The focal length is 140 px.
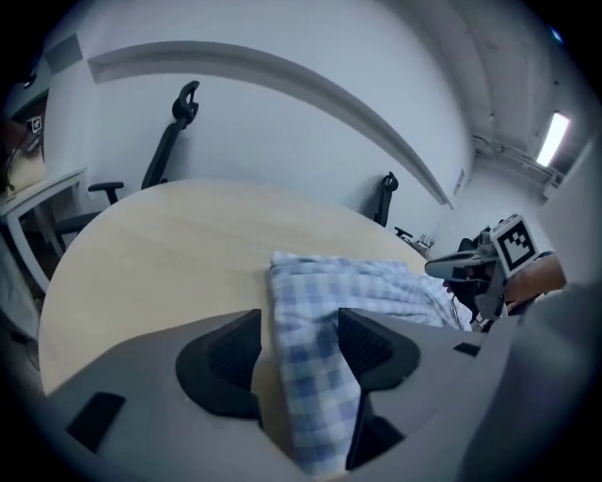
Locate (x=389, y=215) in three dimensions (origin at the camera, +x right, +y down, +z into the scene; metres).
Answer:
(1.157, -0.327, 1.697)

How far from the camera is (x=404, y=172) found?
4.599ft

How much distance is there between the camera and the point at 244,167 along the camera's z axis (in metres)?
0.85

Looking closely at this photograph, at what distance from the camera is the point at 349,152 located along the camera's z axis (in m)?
1.06

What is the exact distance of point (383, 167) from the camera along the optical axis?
1261mm

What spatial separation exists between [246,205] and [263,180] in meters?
0.69

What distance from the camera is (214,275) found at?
149 mm

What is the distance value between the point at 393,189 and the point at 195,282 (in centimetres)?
170.7

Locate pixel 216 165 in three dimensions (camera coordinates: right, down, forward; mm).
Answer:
(-548, -479, 773)

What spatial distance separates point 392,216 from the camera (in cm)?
173.7

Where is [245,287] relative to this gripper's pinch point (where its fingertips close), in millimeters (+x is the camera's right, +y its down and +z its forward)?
(-72, 0, 39)

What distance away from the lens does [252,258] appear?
0.20 metres

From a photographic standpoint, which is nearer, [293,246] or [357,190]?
[293,246]

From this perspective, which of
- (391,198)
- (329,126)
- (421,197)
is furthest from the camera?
(421,197)

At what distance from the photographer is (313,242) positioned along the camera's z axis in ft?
0.96

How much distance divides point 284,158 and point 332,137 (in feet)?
1.37

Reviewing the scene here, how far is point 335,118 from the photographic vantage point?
2.837 ft

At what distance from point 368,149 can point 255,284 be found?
1440 millimetres

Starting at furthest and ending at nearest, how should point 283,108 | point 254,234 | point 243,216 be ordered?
1. point 283,108
2. point 243,216
3. point 254,234

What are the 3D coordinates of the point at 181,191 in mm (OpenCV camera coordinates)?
(-342, -136, 319)

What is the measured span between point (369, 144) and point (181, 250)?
1477 millimetres

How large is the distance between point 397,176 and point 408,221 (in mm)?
957

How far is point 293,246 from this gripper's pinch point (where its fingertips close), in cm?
15.5

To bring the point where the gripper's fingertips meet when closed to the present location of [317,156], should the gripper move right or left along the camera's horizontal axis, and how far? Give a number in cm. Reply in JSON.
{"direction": "right", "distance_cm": 10.8}

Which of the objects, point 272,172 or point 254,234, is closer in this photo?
point 254,234

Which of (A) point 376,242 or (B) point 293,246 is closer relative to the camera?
(B) point 293,246
